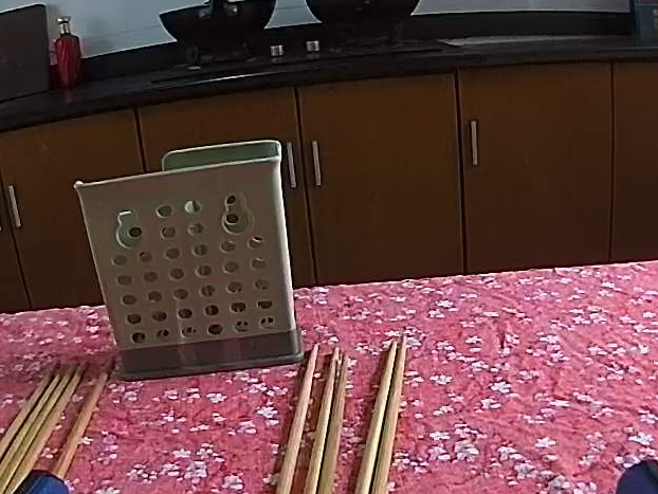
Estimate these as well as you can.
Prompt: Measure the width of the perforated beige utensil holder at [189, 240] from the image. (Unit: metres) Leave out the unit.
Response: 0.127

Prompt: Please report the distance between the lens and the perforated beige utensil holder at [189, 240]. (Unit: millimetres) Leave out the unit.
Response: 404

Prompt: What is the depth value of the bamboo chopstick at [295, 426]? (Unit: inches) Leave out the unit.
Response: 14.3

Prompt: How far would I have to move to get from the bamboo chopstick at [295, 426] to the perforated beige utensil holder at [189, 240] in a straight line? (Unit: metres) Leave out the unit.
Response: 0.135

